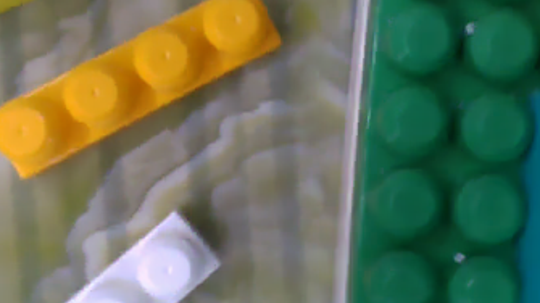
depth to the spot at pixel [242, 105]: 13.2 inches
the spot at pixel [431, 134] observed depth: 10.9 inches
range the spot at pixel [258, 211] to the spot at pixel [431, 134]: 3.8 inches
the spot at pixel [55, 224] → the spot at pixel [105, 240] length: 0.9 inches
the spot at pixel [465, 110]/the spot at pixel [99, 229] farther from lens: The spot at pixel [99, 229]
